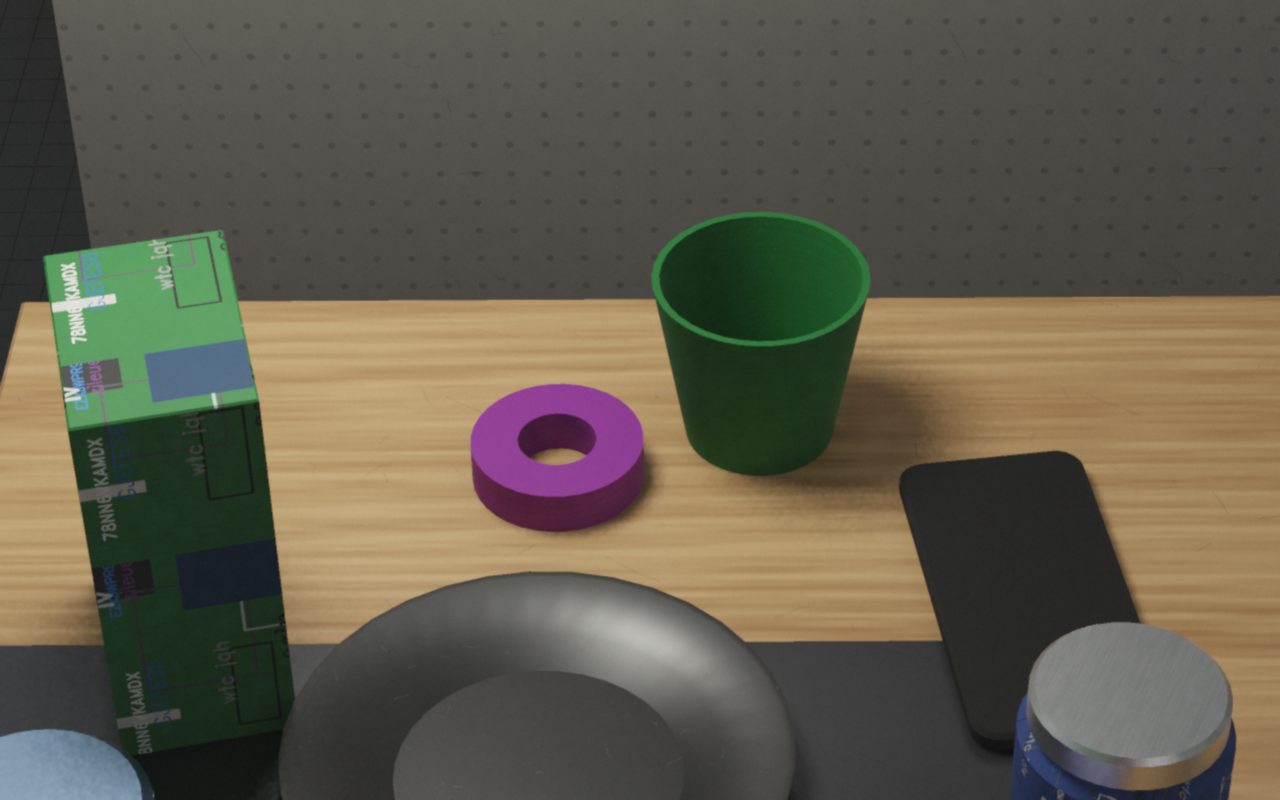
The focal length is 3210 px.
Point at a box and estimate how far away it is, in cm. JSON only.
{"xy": [172, 489], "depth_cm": 111.8}
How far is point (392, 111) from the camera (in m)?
1.569
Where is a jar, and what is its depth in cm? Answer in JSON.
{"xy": [1124, 719], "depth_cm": 106.3}
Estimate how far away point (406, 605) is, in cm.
123.0
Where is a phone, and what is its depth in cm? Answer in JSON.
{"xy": [1010, 571], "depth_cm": 125.3}
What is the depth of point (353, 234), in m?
1.618
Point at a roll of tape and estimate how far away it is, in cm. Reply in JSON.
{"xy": [563, 485], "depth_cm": 128.1}
